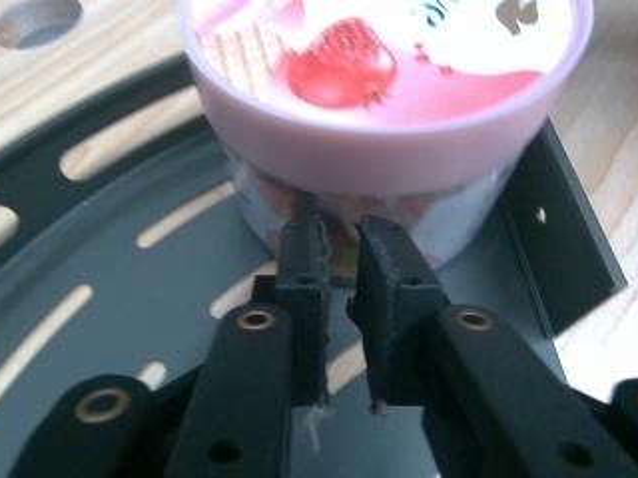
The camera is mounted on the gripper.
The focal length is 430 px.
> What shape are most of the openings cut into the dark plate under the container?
Most of them are long slots with rounded ends.
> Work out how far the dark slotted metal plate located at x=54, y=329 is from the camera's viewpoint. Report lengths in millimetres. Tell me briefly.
137 mm from the camera.
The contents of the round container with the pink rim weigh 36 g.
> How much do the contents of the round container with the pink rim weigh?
The contents weigh 36 g.
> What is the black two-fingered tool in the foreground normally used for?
It is used for gripping and picking up objects.
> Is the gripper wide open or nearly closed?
Nearly closed
